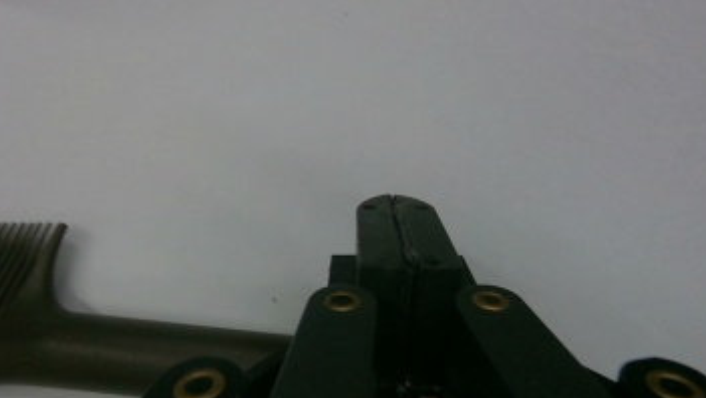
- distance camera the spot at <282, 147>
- 6.2 inches
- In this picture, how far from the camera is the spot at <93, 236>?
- 5.4 inches
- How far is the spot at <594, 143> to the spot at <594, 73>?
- 1.6 inches
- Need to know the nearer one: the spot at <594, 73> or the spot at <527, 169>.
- the spot at <527, 169>
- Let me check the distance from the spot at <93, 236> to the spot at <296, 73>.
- 3.7 inches
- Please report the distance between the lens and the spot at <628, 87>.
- 7.3 inches
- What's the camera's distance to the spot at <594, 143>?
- 6.6 inches
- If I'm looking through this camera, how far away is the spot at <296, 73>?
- 7.0 inches
